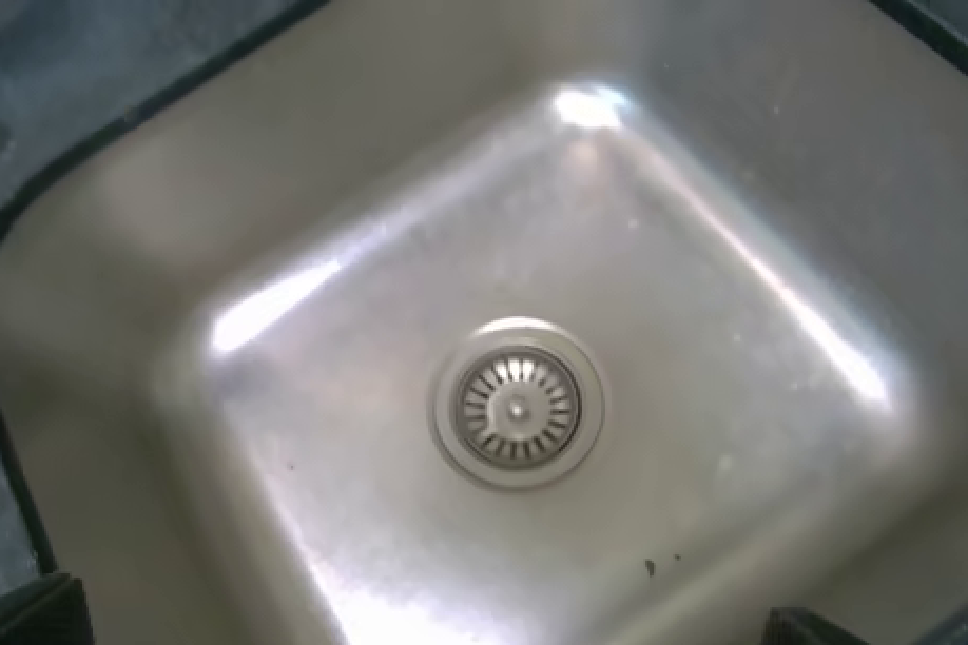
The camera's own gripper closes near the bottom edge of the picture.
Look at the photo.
<question>How close are the fingertips to the round drain at pixel column 519, row 401, distance-wise in cm?</question>
<answer>about 35.6 cm</answer>
